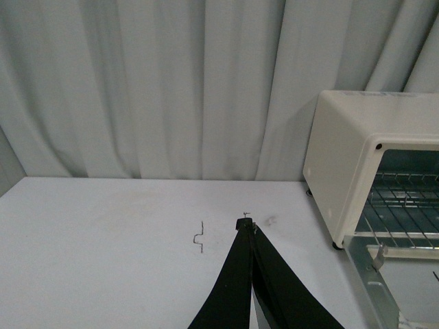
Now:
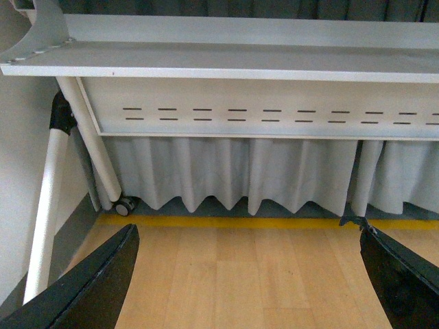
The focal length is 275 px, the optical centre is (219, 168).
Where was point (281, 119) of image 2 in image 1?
hidden
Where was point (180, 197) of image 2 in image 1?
hidden
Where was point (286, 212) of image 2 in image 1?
hidden
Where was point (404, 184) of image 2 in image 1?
hidden
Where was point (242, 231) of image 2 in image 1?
hidden
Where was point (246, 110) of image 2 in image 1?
hidden
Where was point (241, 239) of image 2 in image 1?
hidden
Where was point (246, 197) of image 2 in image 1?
hidden
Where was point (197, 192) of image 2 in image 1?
hidden
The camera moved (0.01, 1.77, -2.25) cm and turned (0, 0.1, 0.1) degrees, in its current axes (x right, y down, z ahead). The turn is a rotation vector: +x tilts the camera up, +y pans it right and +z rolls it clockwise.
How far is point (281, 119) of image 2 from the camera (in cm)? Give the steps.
In image 1: hidden, so can't triangulate
Estimated depth: about 71.7 cm
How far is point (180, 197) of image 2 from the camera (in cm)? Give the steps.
In image 1: hidden, so can't triangulate
Estimated depth: about 98.0 cm
